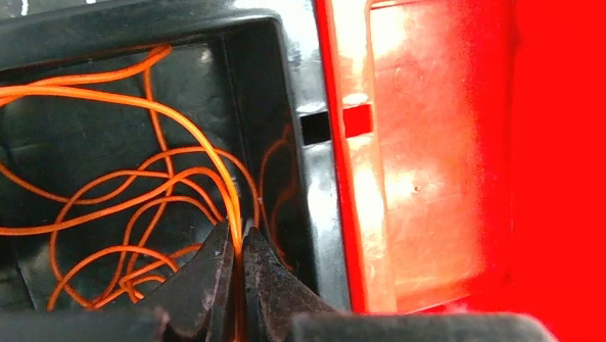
What distance is the red bin seen at [534, 133] from the camera at?
Answer:
About 7.9 inches.
What distance is the surface at [344, 301] from the camera at?
Answer:
About 4.6 inches.
What distance is the surface at [580, 52] from the camera at?
Answer:
About 6.8 inches.
What distance is the surface at [525, 147] from the camera at?
Answer:
About 8.2 inches.
What distance is the surface at [550, 206] from the camera at?
Answer:
About 8.0 inches.
